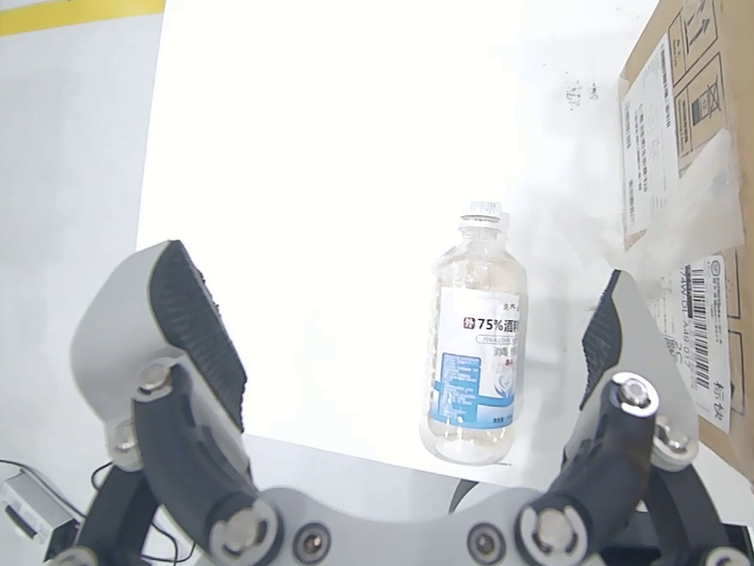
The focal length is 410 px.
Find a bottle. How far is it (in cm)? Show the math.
Position in the image: (478, 305)
Edges: (466, 463), (488, 202)
Size in pixels = sqrt((488 - 466)**2 + (463 - 202)**2) = 262 px
Real size ~ 17.7 cm
Depth = focal length * real size / size in pixels = 410 * 17.7 / 262 = 27.7 cm
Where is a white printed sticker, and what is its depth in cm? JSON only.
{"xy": [692, 317], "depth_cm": 19.5}
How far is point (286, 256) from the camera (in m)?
0.371
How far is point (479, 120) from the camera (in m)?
0.337
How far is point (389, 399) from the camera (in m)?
0.345
